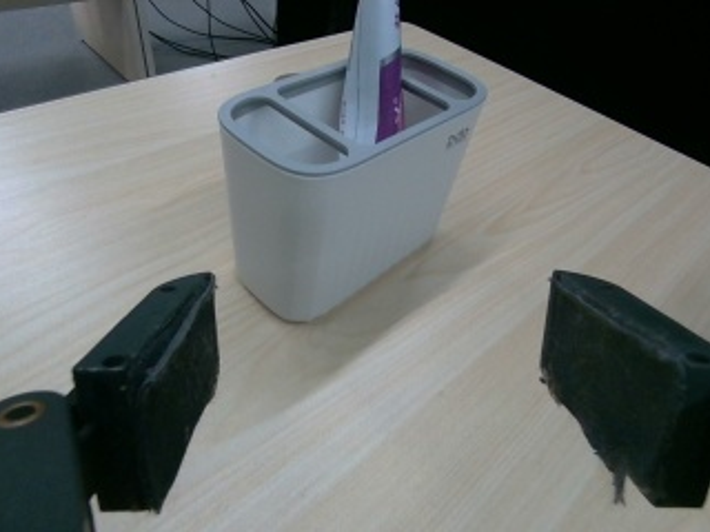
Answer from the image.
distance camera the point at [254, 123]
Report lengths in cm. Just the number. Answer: 24.3
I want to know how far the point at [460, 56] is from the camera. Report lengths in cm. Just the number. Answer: 60.3
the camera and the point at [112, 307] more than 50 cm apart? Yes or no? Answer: no
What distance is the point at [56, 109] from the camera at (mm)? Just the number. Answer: 409
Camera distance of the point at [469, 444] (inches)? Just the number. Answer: 9.7
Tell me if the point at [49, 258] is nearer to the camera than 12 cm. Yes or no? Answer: no
